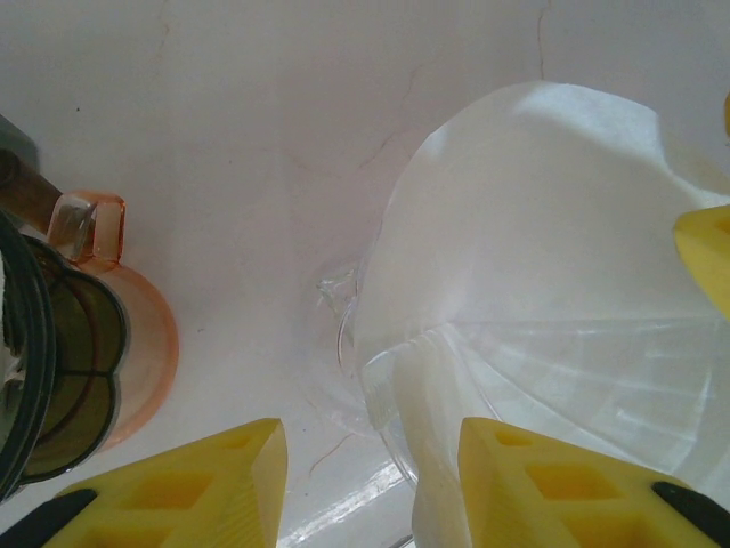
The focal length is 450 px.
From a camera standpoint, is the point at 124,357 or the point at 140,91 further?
the point at 140,91

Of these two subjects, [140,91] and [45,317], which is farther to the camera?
[140,91]

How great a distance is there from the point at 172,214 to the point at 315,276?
3.65 inches

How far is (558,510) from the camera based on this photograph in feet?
0.190

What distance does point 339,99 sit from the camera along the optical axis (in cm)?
30.1

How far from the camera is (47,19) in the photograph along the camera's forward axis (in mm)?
268

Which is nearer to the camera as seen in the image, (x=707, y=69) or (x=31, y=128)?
(x=31, y=128)

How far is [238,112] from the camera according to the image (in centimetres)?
28.5

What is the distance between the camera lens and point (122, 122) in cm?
26.8

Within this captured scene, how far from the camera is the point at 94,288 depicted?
169 mm

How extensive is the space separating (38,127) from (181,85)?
0.085 metres

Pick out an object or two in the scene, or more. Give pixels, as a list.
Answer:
- white coffee filter (536, 228)
- clear dripper (359, 343)

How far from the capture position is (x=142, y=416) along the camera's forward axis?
0.244 metres

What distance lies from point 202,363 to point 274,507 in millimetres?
189

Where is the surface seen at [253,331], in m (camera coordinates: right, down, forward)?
(-0.066, 0.035, 0.267)

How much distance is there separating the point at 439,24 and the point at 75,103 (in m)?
0.250

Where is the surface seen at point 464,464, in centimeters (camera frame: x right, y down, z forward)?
(2.0, 3.8, 9.0)

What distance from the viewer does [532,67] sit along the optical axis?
34.1 centimetres
